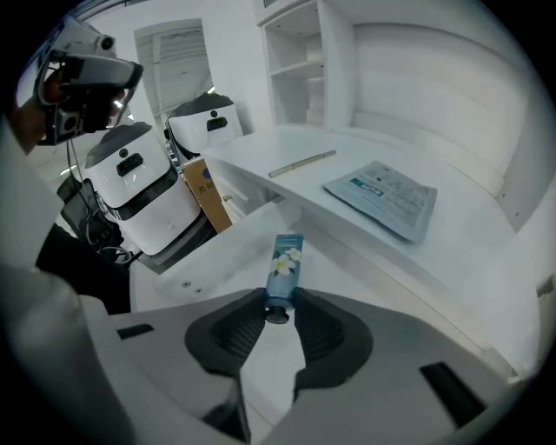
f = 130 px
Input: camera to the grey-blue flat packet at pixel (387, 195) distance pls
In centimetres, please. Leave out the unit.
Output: 12.4
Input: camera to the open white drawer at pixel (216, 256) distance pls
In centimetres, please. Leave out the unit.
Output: 18.1
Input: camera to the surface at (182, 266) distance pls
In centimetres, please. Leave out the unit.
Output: 14.9
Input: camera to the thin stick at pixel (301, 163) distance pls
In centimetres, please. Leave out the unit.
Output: 19.7
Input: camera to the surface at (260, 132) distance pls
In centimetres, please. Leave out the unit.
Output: 49.7
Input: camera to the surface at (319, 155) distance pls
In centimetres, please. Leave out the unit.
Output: 21.5
